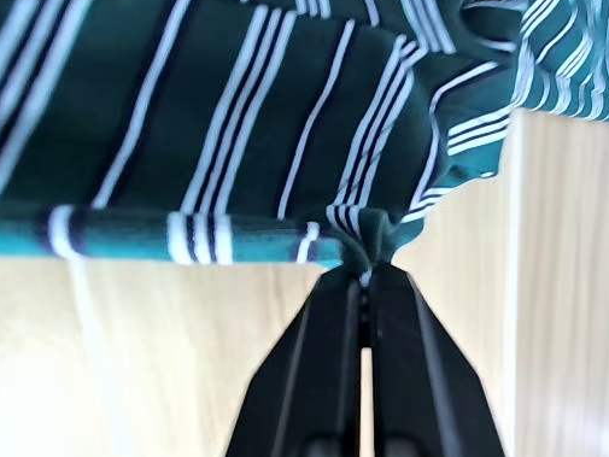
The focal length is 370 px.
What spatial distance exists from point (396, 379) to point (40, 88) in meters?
0.110

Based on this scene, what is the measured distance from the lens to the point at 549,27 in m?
0.184

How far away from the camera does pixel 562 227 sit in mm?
227

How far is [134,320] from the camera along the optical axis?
0.417 feet

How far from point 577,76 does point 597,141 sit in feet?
0.177

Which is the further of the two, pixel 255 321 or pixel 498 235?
pixel 498 235

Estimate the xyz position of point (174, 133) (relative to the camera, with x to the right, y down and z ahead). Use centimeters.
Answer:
(-3.8, -2.8, 11.3)

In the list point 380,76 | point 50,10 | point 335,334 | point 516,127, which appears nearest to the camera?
point 335,334

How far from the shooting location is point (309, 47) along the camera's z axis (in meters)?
0.126

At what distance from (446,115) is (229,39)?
3.60 inches

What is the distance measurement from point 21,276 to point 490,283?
20.9 centimetres

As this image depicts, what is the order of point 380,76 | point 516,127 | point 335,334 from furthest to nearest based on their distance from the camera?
point 516,127
point 380,76
point 335,334

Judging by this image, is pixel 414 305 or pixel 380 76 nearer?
pixel 414 305

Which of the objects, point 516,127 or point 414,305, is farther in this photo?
point 516,127

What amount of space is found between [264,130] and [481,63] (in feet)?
0.340

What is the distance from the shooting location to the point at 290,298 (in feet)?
0.483

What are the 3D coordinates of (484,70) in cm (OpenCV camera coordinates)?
(7.8, -6.9, 15.7)

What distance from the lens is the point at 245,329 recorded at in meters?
0.143

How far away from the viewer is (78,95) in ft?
0.338

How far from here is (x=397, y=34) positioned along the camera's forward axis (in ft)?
0.464

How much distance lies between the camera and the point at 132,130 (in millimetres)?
109

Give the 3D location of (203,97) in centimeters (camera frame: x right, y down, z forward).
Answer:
(-3.0, -3.9, 11.4)

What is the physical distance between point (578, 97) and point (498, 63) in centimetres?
9.3
